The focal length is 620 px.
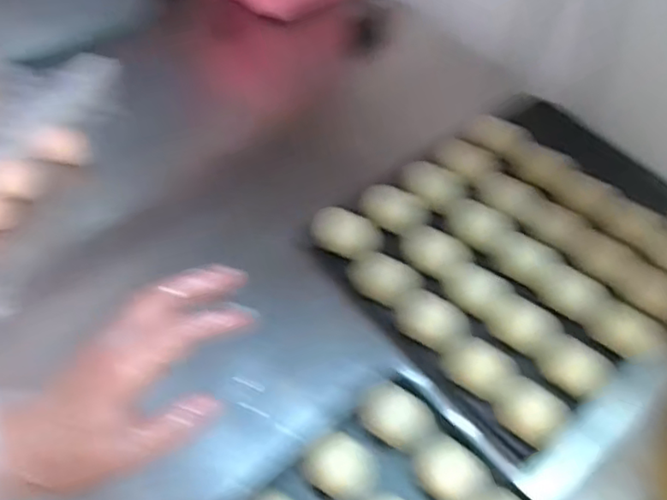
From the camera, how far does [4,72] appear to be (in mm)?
809

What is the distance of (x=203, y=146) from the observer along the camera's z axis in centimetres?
107.4

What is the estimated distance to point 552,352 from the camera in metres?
0.625

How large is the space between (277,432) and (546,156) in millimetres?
473

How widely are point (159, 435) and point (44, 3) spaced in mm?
762

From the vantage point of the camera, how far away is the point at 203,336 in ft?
1.136

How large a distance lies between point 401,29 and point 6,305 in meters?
0.678

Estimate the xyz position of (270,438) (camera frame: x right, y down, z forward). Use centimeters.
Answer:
(-5.8, 17.4, 57.4)

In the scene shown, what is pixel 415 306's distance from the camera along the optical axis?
2.104 ft

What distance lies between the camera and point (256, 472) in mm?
558

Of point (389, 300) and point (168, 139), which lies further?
point (168, 139)

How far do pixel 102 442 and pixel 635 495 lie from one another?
1.891ft

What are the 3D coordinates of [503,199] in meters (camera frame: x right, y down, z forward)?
(0.208, -0.063, 0.762)

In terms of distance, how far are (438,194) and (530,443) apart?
0.293 metres

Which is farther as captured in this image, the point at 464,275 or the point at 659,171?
the point at 659,171

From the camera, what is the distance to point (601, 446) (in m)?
0.656

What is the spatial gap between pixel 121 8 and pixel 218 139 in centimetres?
25.4

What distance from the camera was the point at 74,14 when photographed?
89.4cm

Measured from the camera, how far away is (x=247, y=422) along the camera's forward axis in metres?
0.581

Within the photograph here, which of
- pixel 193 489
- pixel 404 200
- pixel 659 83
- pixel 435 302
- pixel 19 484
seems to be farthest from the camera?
pixel 659 83

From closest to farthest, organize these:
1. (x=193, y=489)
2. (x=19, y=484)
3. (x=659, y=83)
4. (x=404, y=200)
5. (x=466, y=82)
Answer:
1. (x=19, y=484)
2. (x=193, y=489)
3. (x=404, y=200)
4. (x=659, y=83)
5. (x=466, y=82)

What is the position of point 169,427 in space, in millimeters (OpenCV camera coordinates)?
(-87, 95, 333)
